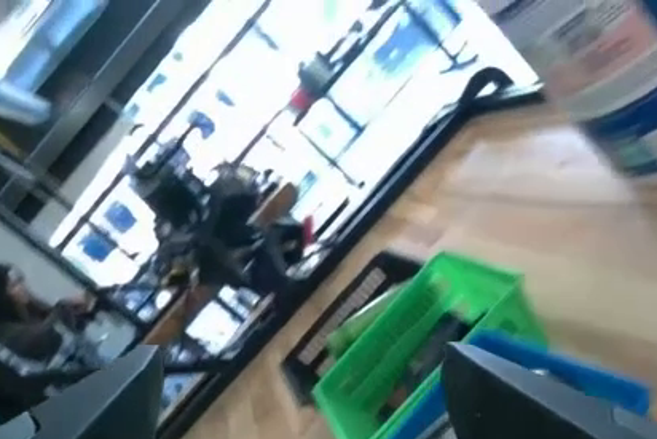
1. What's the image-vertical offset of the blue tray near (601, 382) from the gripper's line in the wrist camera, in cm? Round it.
6 down
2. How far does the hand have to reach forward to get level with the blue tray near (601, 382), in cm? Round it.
9
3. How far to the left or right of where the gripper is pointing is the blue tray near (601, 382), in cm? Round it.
13 to the right
